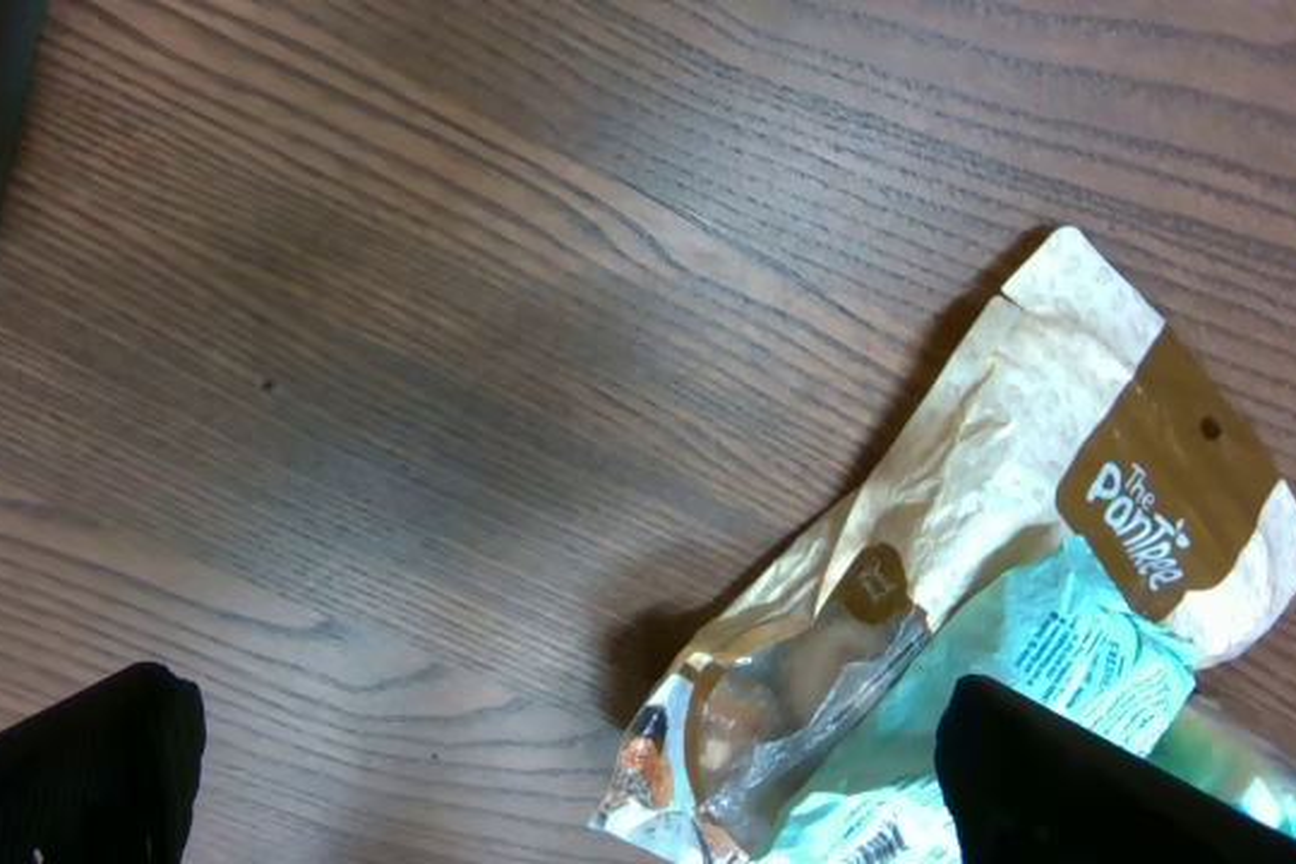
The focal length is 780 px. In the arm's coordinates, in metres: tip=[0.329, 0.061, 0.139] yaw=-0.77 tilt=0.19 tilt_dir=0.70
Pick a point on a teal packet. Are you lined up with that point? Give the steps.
Teal packet: pixel (1047, 634)
Going straight down, the gripper lands at: (548, 419)
Error right in the picture ≈ 0.128 m
Error up in the picture ≈ -0.042 m
Picture right, in the arm's axes = (cos(yaw), sin(yaw)) = (cos(-0.77), sin(-0.77)) = (0.718, -0.696)
Picture up, in the arm's axes = (-sin(yaw), cos(yaw)) = (0.696, 0.718)
Move = error right · picture right + error up · picture up = 0.128 · (0.718, -0.696) + (-0.042) · (0.696, 0.718) = (0.063, -0.119) m
Goal = tip + move = (0.329, 0.061) + (0.063, -0.119) = (0.392, -0.058) m
Distance to move = √(0.063² + (-0.119)²) = 0.135 m
Lined up (within 0.02 m)? 0.135 ≥ 0.02, so no
